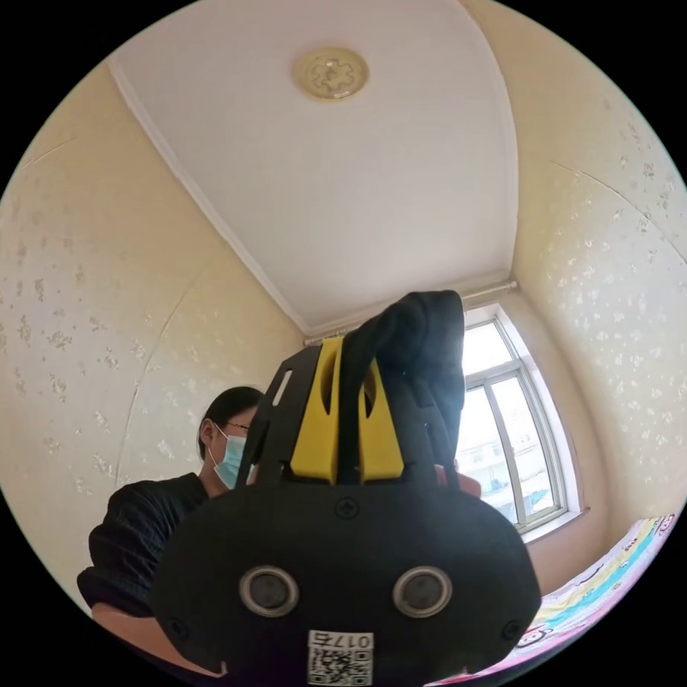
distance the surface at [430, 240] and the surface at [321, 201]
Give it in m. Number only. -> 1.269
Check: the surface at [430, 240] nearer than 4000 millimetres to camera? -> yes
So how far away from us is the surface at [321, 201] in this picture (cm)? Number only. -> 174.7
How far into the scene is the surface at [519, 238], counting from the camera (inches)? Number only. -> 75.5
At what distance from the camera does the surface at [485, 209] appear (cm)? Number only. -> 176.4
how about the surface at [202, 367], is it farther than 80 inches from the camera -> no
